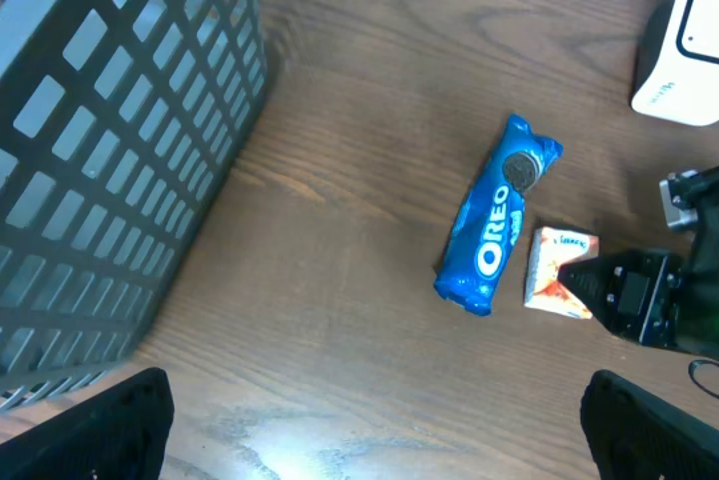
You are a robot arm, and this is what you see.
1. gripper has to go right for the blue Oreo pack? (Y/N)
Y
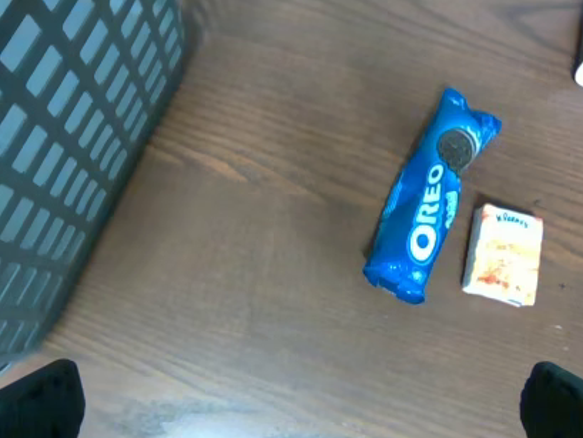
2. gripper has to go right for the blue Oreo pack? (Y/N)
Y
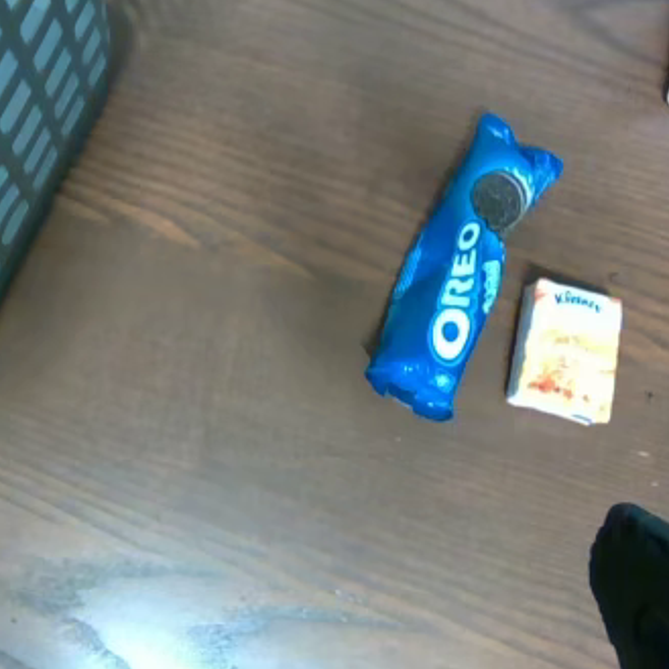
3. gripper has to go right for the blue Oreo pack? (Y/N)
Y
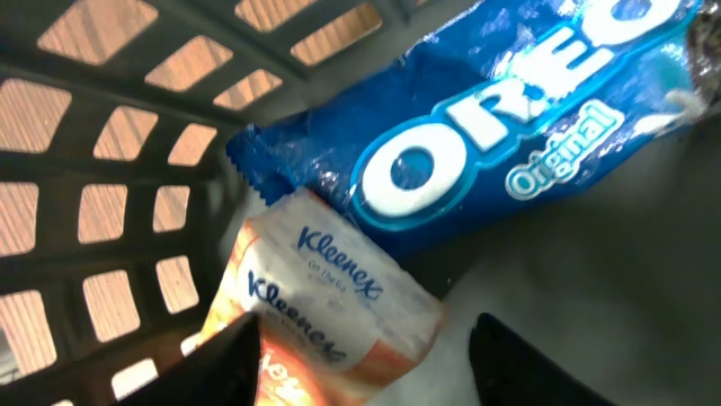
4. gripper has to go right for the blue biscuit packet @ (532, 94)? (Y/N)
Y
